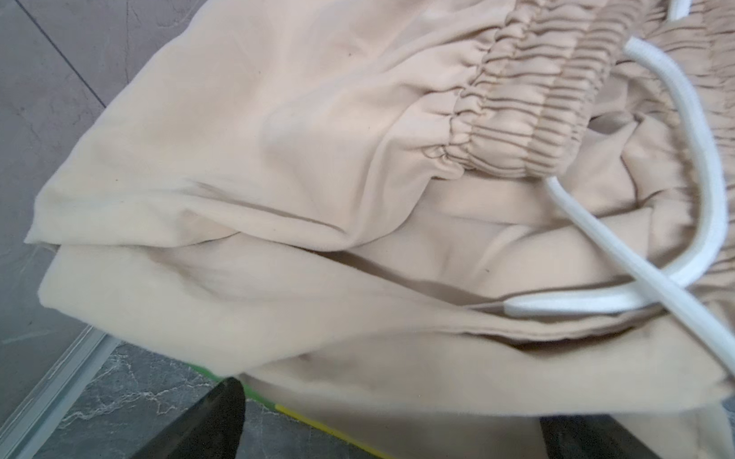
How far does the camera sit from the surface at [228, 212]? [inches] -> I'd say 4.5 in.
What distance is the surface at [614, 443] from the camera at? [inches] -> I'd say 2.4 in.
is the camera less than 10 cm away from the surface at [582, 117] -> yes
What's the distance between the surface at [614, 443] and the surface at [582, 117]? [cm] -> Close to 7.2 cm.
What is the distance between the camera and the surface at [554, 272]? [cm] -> Maybe 7.4 cm.
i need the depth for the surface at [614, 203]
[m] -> About 0.076 m.
